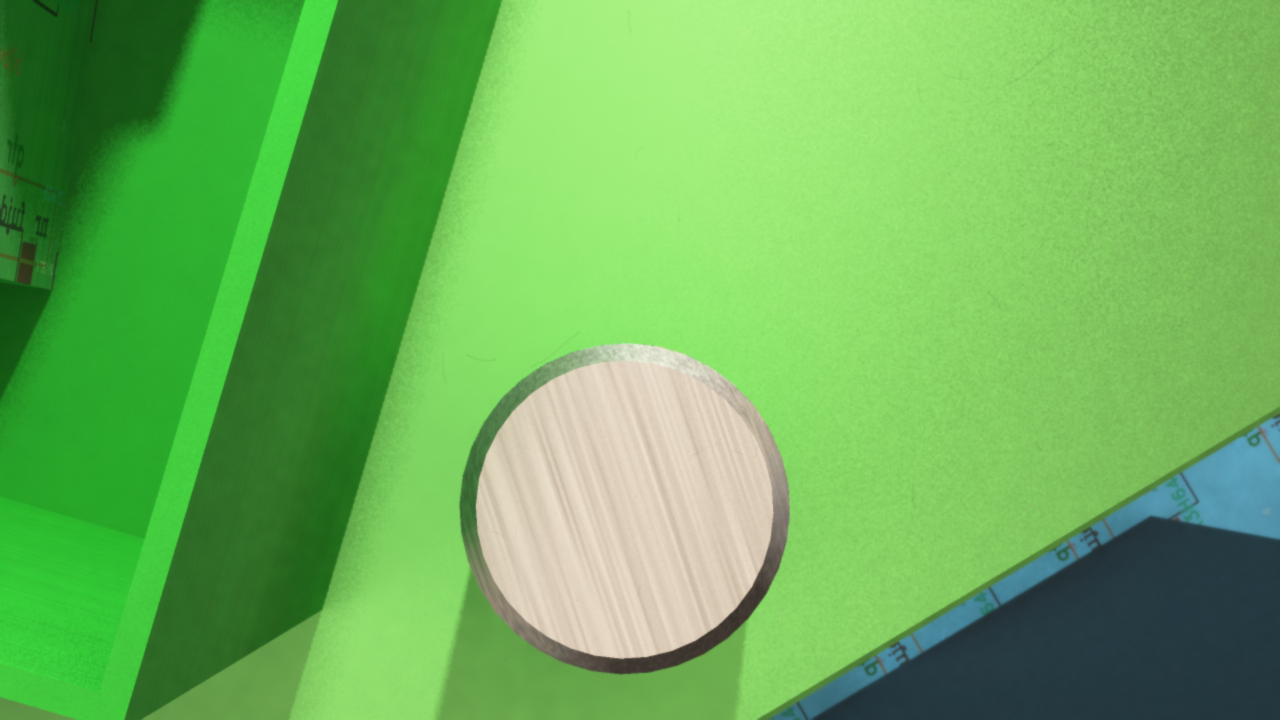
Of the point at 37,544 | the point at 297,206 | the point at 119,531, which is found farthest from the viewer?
the point at 119,531

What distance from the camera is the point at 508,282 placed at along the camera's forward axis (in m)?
0.56

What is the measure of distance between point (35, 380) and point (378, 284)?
128 millimetres

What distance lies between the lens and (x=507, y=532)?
45.1cm

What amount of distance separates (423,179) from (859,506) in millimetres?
152

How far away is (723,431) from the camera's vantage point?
0.45m

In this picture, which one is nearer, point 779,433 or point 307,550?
point 307,550

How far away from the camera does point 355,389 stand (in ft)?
1.64

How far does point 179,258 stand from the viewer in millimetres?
560

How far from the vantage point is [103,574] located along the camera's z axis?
47.2cm

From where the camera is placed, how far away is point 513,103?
22.23 inches

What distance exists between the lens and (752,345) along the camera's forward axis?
22.15 inches

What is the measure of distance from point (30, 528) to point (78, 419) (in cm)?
5.3

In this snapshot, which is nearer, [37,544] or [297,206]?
[297,206]

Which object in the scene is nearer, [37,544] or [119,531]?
[37,544]

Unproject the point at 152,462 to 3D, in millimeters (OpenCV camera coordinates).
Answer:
(-134, 28, 558)

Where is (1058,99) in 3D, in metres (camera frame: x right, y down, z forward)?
(0.116, -0.072, 0.565)

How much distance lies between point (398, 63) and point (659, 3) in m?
0.16

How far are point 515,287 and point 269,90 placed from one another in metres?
0.09

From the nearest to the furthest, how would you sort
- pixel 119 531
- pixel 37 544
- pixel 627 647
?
pixel 627 647 → pixel 37 544 → pixel 119 531

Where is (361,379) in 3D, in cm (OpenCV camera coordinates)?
(-6.9, 0.5, 50.5)

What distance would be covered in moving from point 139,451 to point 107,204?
0.07 m

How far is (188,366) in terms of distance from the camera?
0.56m
